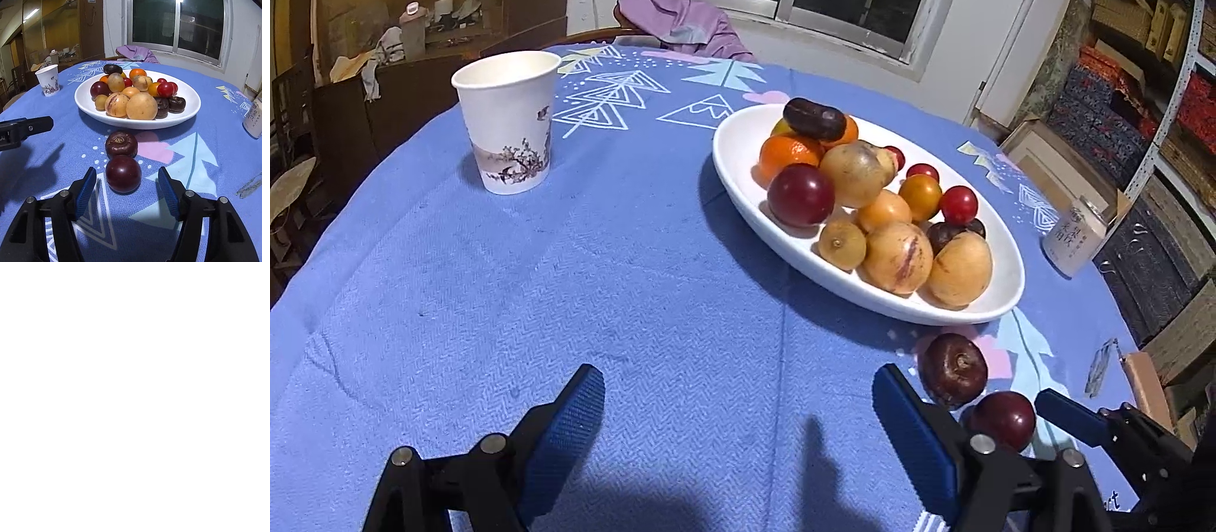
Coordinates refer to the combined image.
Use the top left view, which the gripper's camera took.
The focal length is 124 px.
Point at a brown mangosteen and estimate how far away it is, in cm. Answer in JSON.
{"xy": [121, 143], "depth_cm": 15.3}
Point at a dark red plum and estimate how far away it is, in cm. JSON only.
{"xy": [123, 173], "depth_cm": 11.4}
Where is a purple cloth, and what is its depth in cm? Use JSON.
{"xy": [137, 53], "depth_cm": 91.5}
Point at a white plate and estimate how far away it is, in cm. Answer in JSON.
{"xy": [191, 112], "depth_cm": 16.8}
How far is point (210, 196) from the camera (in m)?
0.117
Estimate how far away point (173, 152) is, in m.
0.166
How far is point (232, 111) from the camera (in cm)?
25.6
